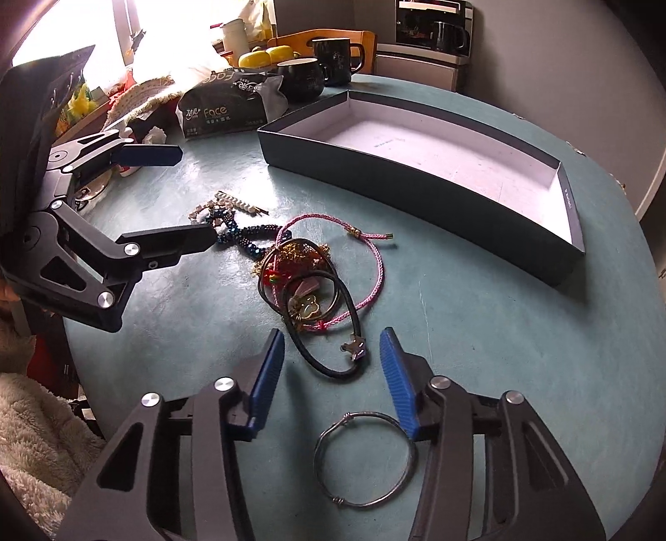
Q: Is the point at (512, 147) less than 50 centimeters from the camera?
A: yes
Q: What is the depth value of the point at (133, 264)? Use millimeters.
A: 88 millimeters from the camera.
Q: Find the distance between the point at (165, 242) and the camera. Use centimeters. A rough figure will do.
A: I'd estimate 10 centimeters.
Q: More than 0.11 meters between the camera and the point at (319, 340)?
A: yes
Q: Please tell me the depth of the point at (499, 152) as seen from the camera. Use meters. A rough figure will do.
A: I'd say 0.23 meters.
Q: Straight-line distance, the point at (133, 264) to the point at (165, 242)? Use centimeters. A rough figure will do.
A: That's roughly 2 centimeters.
